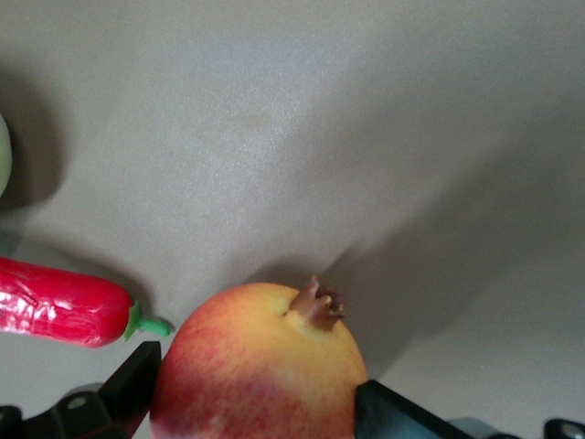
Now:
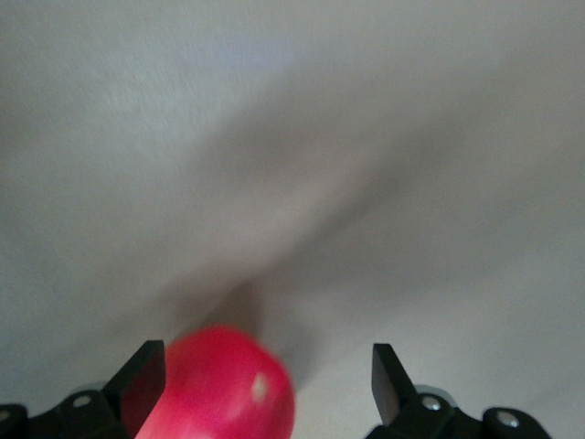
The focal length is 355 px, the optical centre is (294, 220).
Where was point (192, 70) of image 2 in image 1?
[378, 226]
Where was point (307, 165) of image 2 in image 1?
[520, 313]
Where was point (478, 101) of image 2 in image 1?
out of view
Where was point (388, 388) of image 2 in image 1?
on the gripper
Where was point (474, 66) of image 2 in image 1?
out of view
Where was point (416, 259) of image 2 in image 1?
out of view
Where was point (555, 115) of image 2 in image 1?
out of view
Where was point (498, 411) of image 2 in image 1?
on the gripper
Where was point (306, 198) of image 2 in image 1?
[520, 351]
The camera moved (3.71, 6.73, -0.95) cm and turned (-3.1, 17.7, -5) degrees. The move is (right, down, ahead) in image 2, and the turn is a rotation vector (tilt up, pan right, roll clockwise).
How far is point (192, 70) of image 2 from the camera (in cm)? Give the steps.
Same point in image 1: (378, 226)
Lens distortion: small
Corrected for the turn = (378, 226) rotated by (3.1, -17.7, 5) degrees = (267, 209)
Disparity in y = 209 - 70 = 139 px
Pixels from centre = 209 - 220 = -11 px
Depth = (focal length × move down - pixels from centre × move ahead) / disparity = (355 × 6.73 - (-11) × (-0.95)) / 139 = (2389.15 - 10.45) / 139 = 2378.7 / 139 = 17.1 cm
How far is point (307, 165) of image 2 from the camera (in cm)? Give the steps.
Same point in image 1: (520, 313)
Lens distortion: small
Corrected for the turn = (520, 313) rotated by (3.1, -17.7, 5) degrees = (379, 295)
Disparity in y = 295 - 165 = 130 px
Pixels from centre = 295 - 220 = 75 px
Depth = (focal length × move down - pixels from centre × move ahead) / disparity = (355 × 6.73 - 75 × (-0.95)) / 130 = (2389.15 - (-71.25)) / 130 = 2460.4 / 130 = 18.9 cm
